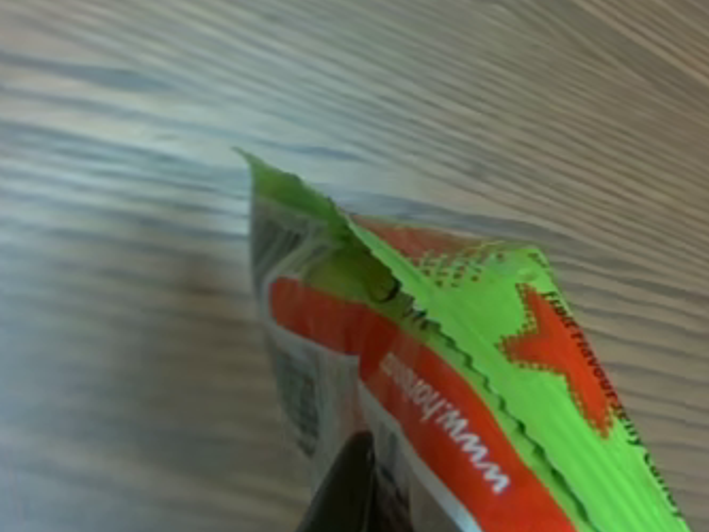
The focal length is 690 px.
### Judging by depth only, is pixel 228,9 nearer to the viewer than pixel 669,420?
A. No
B. Yes
B.

### Do you think pixel 639,135 or pixel 392,524 is closer to the camera?
A. pixel 392,524
B. pixel 639,135
A.

### In terms of distance to the camera, which is greater: pixel 543,375 or pixel 561,181?
A. pixel 543,375
B. pixel 561,181
B.

### What distance separates pixel 33,475 from the camera?
A. 22.9 cm
B. 10.4 cm
A.

### need distance pixel 669,420 to pixel 392,524
A. 217.3 cm
B. 25.8 cm
C. 106.8 cm
D. 52.5 cm
B.

